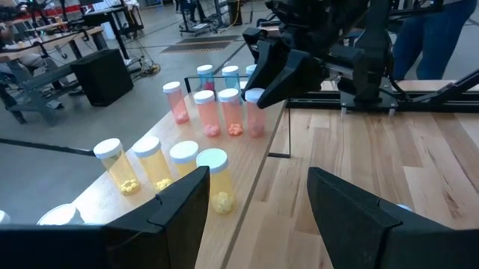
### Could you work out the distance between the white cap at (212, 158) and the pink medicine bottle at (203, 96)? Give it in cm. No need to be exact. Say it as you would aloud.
thirteen centimetres

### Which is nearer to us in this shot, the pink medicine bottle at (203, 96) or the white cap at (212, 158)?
the white cap

